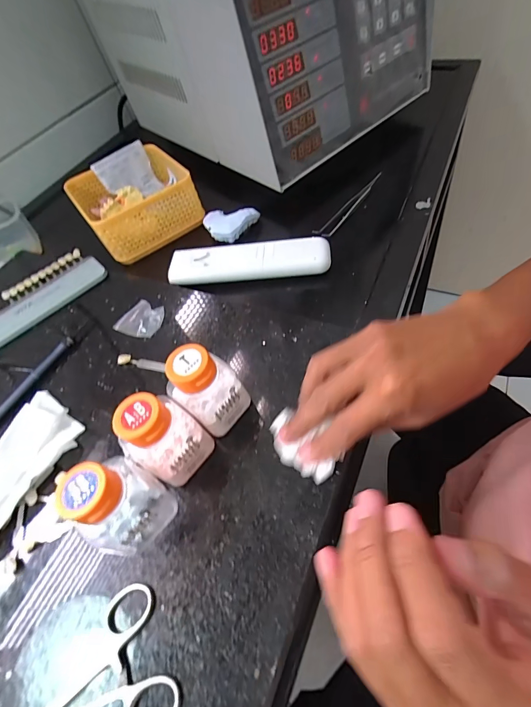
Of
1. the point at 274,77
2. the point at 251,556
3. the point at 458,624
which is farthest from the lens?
the point at 274,77

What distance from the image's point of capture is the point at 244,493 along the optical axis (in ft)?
0.830

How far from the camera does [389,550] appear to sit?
14.1cm

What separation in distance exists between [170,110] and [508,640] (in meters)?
0.631

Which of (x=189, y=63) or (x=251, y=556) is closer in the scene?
(x=251, y=556)

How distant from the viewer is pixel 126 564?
0.805 feet

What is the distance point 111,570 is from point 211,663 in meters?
0.084

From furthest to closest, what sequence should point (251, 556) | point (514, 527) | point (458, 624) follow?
point (514, 527) → point (251, 556) → point (458, 624)

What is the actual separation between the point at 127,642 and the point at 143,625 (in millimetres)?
10

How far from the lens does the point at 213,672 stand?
20.7 cm

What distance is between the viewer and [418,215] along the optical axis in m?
0.390

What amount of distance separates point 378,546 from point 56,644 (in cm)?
21.0

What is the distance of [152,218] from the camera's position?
1.422ft

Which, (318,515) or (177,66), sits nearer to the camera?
(318,515)

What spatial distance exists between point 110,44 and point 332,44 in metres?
0.331

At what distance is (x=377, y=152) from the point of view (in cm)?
49.3

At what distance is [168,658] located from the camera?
8.48 inches

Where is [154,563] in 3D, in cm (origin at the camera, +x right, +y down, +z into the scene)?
(-6.9, 13.4, 24.3)

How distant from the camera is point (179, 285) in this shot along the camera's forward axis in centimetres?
39.9

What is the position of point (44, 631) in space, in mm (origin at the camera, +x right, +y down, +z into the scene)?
(-131, 167, 237)

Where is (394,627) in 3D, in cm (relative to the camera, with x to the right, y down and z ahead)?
(4.8, 9.9, 12.9)

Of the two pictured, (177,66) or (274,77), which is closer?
(274,77)

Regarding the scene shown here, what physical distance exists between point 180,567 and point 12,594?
11.3 cm
